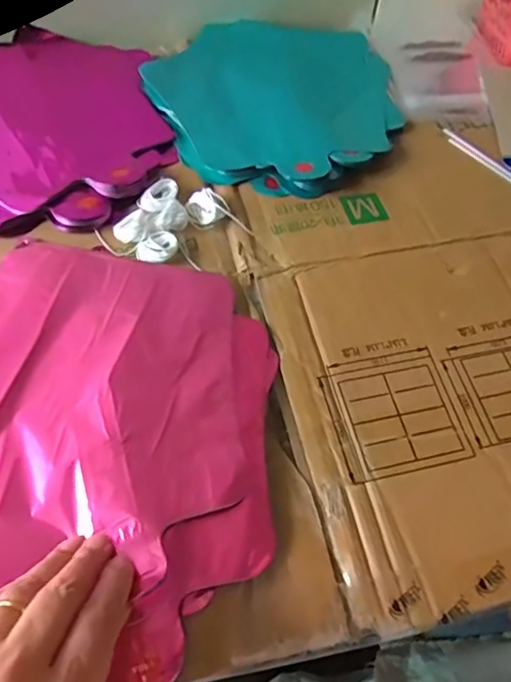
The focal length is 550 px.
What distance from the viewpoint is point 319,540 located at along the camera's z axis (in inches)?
12.39

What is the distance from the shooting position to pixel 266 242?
16.69 inches

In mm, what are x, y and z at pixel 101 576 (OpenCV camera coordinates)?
(-73, 111, 257)

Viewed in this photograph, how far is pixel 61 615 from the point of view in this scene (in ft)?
0.743

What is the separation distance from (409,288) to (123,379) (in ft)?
0.711

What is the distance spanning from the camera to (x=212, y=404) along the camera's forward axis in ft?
1.112

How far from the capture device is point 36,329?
0.362 metres

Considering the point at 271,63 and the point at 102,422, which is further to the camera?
the point at 271,63

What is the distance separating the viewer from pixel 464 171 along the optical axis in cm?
47.8

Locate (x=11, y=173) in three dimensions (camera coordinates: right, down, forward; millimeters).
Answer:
(-198, -136, 443)

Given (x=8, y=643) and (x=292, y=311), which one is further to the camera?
(x=292, y=311)

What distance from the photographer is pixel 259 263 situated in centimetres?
41.1

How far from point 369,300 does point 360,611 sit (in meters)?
0.205

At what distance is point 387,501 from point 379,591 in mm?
50

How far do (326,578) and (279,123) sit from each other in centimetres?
37.5

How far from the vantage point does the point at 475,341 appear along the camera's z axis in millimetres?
387

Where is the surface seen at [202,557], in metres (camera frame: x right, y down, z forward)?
(-0.028, 0.116, 0.292)

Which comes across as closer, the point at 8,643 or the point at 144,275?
the point at 8,643

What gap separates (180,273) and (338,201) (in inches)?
6.01

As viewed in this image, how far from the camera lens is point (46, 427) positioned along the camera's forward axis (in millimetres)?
326

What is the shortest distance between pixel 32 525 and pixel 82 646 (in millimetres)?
96

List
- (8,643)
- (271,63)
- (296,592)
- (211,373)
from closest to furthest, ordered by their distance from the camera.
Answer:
(8,643) < (296,592) < (211,373) < (271,63)

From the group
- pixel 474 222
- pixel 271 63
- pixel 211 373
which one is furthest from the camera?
pixel 271 63
